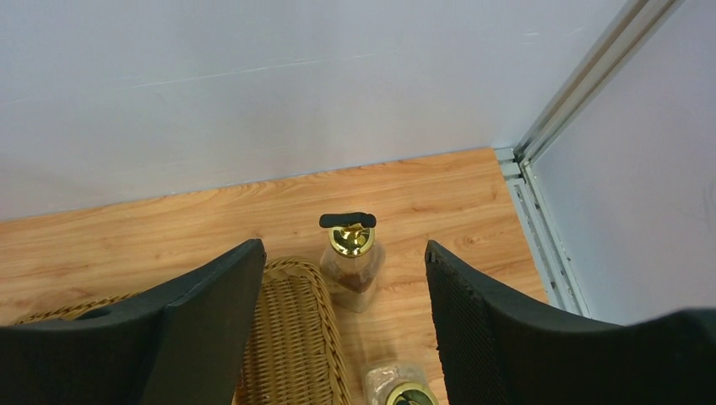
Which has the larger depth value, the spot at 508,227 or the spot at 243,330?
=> spot at 508,227
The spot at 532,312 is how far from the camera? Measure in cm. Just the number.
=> 7.3
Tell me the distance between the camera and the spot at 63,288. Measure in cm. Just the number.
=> 51.5
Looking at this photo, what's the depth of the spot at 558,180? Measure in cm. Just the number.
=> 57.1
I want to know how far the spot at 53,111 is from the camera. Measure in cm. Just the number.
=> 37.5
